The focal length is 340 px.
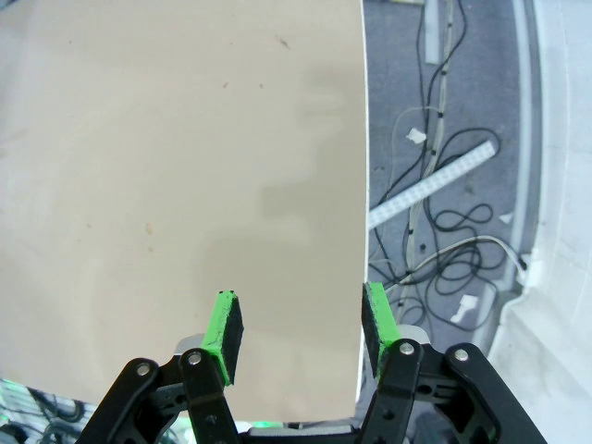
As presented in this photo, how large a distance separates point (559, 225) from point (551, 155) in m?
0.253

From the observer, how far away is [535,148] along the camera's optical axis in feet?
3.212

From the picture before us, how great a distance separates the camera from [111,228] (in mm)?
354

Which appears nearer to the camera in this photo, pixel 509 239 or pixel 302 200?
pixel 302 200

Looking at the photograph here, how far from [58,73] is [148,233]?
0.249 meters

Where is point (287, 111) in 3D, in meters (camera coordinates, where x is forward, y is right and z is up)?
(0.296, -0.004, 0.111)

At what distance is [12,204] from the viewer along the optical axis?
38.1 cm

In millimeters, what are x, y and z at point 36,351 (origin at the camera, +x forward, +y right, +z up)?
(441, -443, -208)

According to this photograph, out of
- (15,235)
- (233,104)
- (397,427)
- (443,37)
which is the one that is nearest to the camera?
(397,427)

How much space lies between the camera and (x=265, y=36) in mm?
283

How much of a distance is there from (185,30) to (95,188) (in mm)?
204

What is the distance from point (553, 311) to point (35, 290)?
1480mm

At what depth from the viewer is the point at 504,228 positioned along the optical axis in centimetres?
106.8

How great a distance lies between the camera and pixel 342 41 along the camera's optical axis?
274mm

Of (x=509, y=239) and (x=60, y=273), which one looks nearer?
(x=60, y=273)

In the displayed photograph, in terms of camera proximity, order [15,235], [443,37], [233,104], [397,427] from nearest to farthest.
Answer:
[397,427] → [233,104] → [15,235] → [443,37]

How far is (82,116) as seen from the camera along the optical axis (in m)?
0.331

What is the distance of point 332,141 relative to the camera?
29.6 centimetres

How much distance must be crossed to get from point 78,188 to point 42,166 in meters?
0.079

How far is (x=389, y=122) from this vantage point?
104.7 centimetres

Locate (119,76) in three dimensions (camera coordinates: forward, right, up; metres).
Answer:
(0.313, -0.190, 0.173)

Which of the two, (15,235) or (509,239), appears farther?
(509,239)

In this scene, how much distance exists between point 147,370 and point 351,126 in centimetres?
25.8
